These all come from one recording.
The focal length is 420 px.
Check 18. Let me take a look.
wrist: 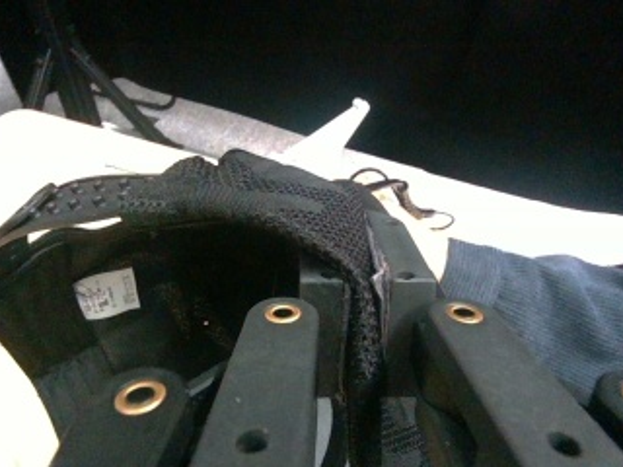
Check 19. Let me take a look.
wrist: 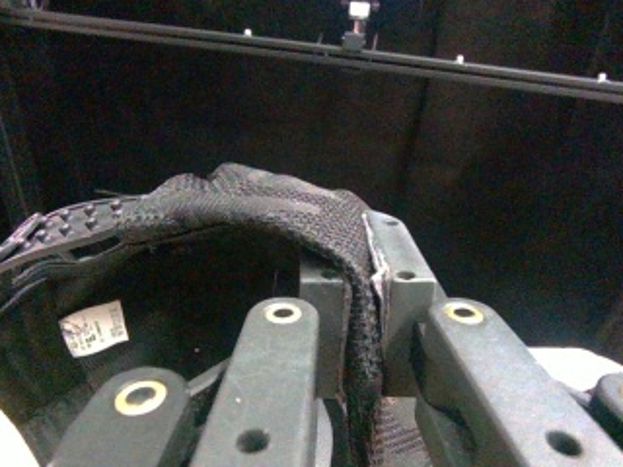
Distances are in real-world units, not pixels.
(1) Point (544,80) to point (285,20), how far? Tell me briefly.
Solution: The Euclidean distance from point (544,80) to point (285,20) measures 0.64 m.
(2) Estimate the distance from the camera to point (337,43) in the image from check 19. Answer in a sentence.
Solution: The camera's distance to point (337,43) in the image from check 19 comes out to 1.06 m.
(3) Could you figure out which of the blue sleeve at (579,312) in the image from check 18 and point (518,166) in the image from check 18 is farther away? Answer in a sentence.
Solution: Out of the blue sleeve at (579,312) in the image from check 18 and point (518,166) in the image from check 18, the one further from the camera is point (518,166) in the image from check 18.
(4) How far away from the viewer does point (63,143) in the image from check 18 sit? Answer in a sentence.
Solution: From the lens, point (63,143) in the image from check 18 is about 0.54 m away.
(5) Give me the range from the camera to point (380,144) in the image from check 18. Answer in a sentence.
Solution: The camera's distance to point (380,144) in the image from check 18 comes out to 1.37 m.
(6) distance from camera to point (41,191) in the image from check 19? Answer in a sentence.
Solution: The camera's distance to point (41,191) in the image from check 19 comes out to 1.38 m.
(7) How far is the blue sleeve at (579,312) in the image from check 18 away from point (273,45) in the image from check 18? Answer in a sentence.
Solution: Going straight from the blue sleeve at (579,312) in the image from check 18 to point (273,45) in the image from check 18 covers 1.16 m.
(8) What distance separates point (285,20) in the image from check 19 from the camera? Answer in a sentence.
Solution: The camera's distance to point (285,20) in the image from check 19 comes out to 1.06 m.
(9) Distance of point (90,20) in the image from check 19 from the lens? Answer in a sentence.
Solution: Looking through the camera, point (90,20) in the image from check 19 is about 1.09 m away.
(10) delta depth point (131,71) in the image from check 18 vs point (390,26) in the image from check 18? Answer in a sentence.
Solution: Along the optical axis, point (131,71) in the image from check 18 lies beyond point (390,26) in the image from check 18 by 0.36 m.
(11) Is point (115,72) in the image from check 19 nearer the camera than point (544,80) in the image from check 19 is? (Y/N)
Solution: N
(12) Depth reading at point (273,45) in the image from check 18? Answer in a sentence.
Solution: The picture puts point (273,45) in the image from check 18 at a depth of 1.25 m.
